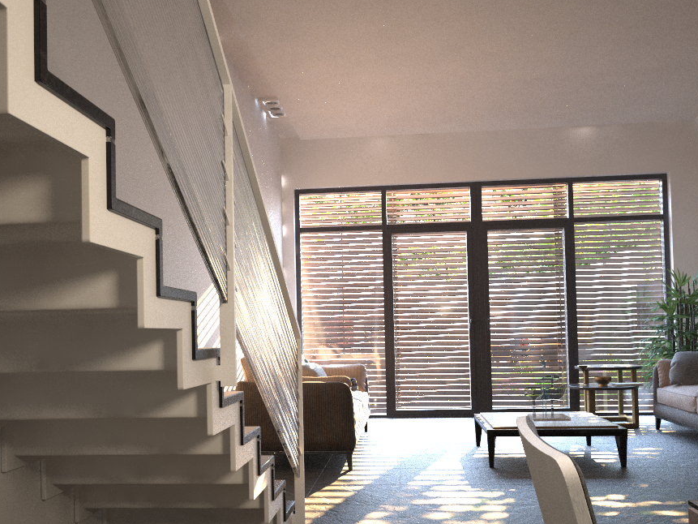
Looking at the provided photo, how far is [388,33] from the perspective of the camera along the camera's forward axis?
5.83m

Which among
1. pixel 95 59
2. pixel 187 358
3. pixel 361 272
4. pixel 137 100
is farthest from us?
pixel 361 272

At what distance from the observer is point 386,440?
6.95 m

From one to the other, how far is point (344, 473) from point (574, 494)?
481 cm

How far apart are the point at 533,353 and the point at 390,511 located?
5.12 metres

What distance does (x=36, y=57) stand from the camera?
125cm

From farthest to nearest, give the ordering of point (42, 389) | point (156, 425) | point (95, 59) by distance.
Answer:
point (95, 59) → point (156, 425) → point (42, 389)

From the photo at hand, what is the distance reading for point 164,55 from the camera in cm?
178

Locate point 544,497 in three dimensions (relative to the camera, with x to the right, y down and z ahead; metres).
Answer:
(0.25, 0.30, 0.90)

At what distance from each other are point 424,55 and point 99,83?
11.0ft

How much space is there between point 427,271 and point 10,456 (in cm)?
684

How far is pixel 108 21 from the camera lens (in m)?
1.45

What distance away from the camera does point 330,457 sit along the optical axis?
6.04m

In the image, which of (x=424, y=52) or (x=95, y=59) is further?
(x=424, y=52)

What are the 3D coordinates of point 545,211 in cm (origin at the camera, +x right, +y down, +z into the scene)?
(244, -62, 902)

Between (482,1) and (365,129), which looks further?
(365,129)

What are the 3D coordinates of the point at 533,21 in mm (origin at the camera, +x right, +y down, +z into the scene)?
(1409, -1836, 5688)

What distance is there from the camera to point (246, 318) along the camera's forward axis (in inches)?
101

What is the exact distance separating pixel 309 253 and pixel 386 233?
3.33 ft

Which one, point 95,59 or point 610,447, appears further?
point 610,447

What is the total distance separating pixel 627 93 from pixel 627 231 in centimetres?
205

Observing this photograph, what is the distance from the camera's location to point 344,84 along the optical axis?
274 inches

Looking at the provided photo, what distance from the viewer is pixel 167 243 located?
4.62 m
